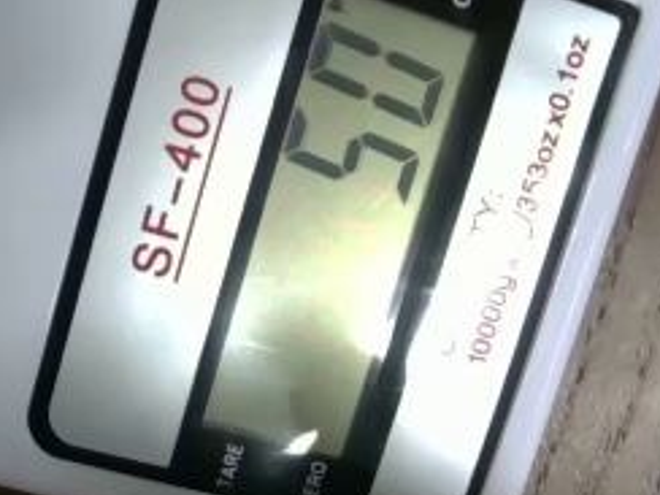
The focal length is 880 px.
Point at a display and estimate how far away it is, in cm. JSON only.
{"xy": [385, 63], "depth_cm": 10.0}
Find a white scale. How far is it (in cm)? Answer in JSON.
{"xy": [158, 269], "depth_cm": 9.9}
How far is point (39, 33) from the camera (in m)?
0.09
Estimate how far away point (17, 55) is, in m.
0.09
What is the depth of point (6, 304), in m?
0.10
